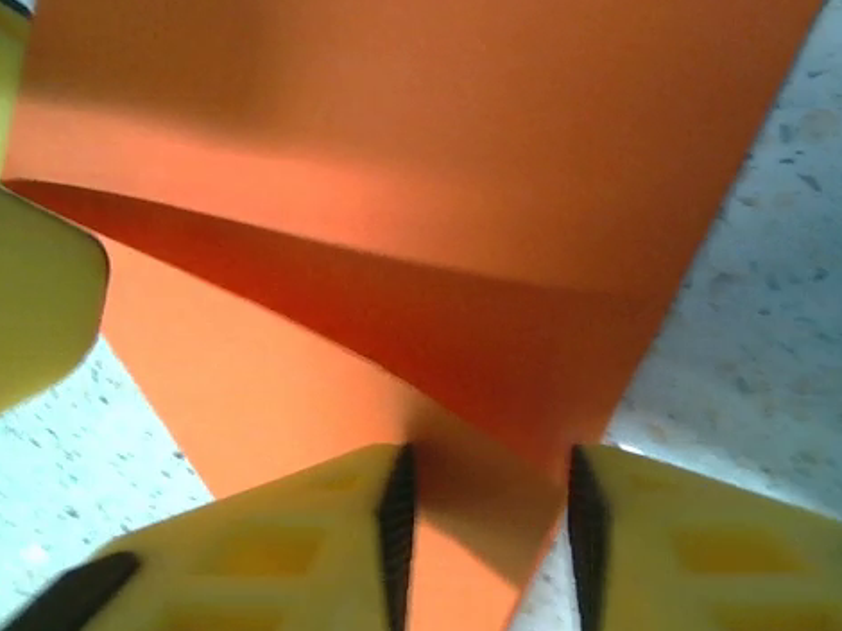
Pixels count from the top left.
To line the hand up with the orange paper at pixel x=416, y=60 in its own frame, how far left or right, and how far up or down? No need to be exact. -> It's 1 cm left and 5 cm up.
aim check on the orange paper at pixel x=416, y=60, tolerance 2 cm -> No
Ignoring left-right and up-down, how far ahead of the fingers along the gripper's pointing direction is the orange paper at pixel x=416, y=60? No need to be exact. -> That'd be 4 cm.
